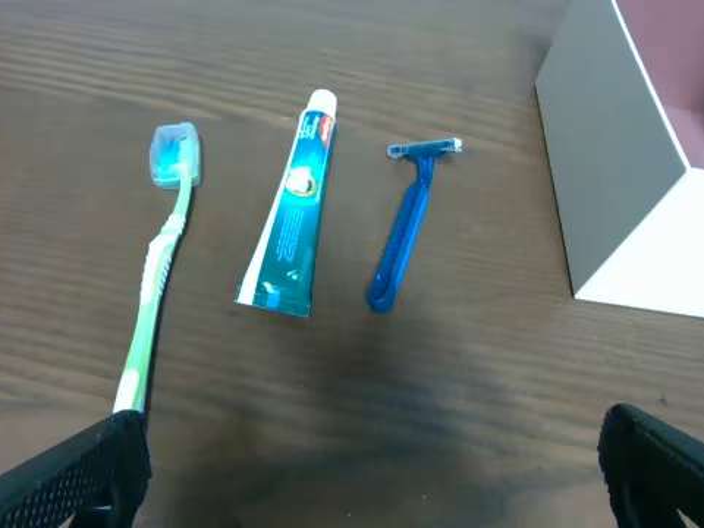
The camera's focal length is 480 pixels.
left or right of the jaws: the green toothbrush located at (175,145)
left
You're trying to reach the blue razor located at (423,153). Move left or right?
right
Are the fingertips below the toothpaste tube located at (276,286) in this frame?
yes
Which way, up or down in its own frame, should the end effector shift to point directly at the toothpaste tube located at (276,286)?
down
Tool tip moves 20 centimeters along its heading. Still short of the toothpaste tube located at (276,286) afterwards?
no
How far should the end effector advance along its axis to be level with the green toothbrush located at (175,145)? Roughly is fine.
19 centimeters
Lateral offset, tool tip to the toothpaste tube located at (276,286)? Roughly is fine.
4 centimeters to the left
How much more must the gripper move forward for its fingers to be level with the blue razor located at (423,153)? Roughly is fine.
22 centimeters
